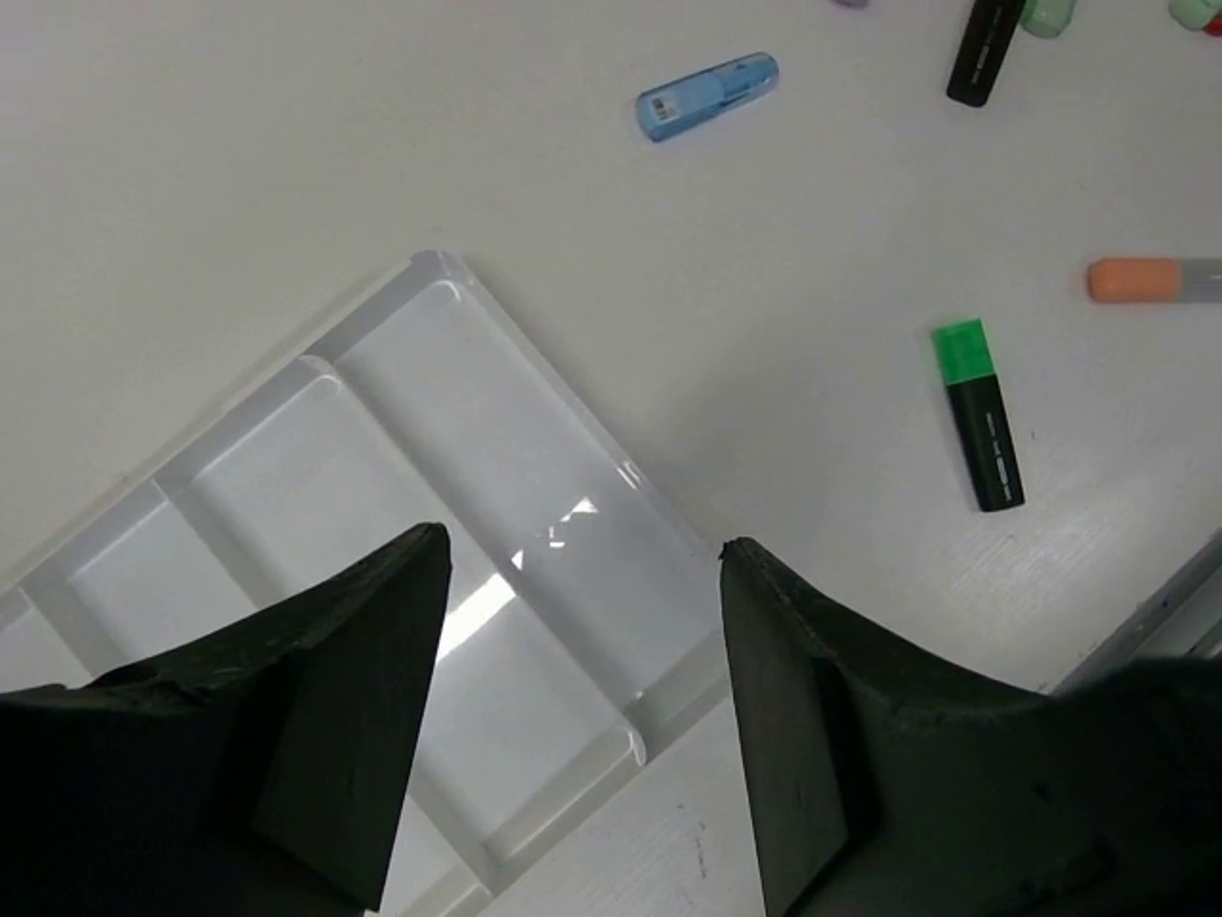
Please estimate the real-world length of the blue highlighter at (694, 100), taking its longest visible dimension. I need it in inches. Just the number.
3.4
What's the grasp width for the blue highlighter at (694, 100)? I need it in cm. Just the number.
2.5
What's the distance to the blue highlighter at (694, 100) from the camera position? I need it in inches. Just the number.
16.3
